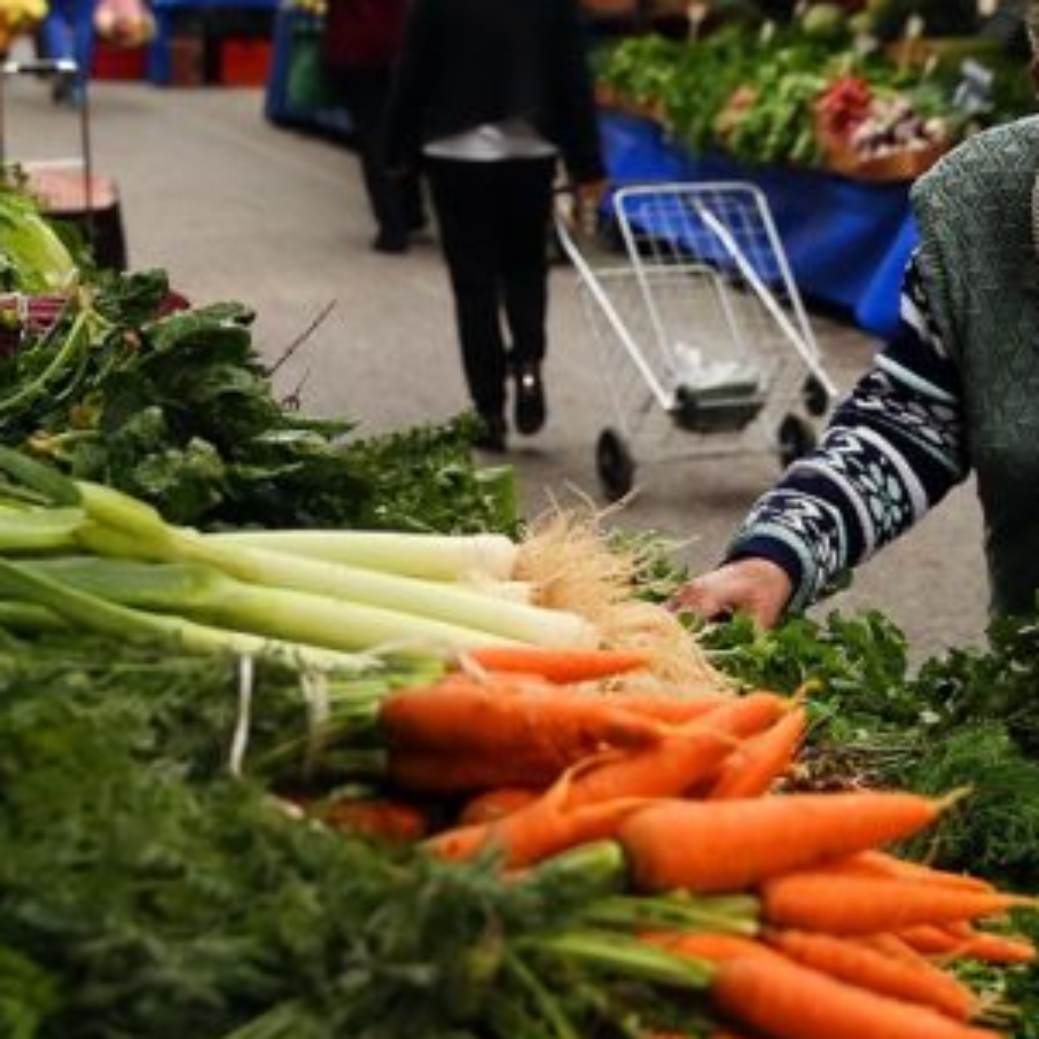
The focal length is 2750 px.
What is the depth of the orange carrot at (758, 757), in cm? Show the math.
Edge pixels: (713, 799), (804, 708)
Actual span ≈ 10.9 cm
Apparent span = sqrt((804 - 713)^2 + (799 - 708)^2) = 129 px
Depth = focal length * actual span / apparent span = 2750 * 10.9 / 129 = 232.4 cm
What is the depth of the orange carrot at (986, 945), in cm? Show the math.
Edge pixels: (955, 943), (1035, 953)
Actual span ≈ 7.0 cm
Apparent span = sqrt((1035 - 955)^2 + (953 - 943)^2) = 81 px
Depth = focal length * actual span / apparent span = 2750 * 7.0 / 81 = 237.7 cm
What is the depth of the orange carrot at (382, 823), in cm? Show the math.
Edge pixels: (324, 812), (427, 826)
Actual span ≈ 8.4 cm
Apparent span = sqrt((427 - 324)^2 + (826 - 812)^2) = 104 px
Depth = focal length * actual span / apparent span = 2750 * 8.4 / 104 = 222.1 cm
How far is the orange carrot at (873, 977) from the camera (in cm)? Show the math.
Edge pixels: (764, 933), (978, 1004)
Actual span ≈ 17.5 cm
Apparent span = sqrt((978 - 764)^2 + (1004 - 933)^2) = 225 px
Depth = focal length * actual span / apparent span = 2750 * 17.5 / 225 = 213.9 cm
